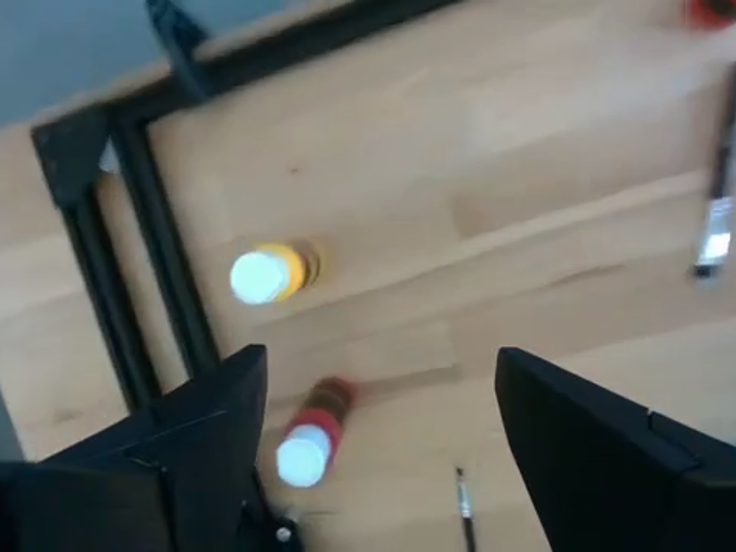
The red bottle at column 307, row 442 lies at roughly 26.5 cm from the camera.
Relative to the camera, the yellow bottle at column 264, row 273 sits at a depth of 25.2 cm.
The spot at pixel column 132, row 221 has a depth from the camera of 35.6 cm.
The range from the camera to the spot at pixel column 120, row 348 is 34.8 cm.
